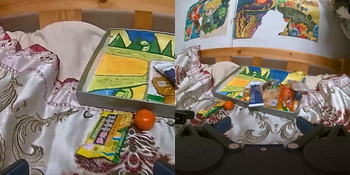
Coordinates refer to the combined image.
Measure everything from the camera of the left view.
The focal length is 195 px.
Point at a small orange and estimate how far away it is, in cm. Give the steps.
Position in the image: (144, 119)
Edges: (134, 115), (154, 124)
Span in the image = √((154 − 134)² + (124 − 115)²) = 22 px
Physical span ≈ 3.4 cm
Distance = focal length × physical span / span in the image = 195 × 3.4 / 22 = 30.1 cm
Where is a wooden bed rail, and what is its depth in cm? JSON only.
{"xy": [116, 2], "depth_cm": 44.2}
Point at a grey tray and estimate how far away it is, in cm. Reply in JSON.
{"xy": [88, 78], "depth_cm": 38.7}
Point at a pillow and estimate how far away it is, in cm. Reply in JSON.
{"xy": [69, 42], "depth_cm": 45.1}
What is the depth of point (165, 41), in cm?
45.1
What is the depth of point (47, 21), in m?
0.490
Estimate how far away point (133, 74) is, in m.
0.401
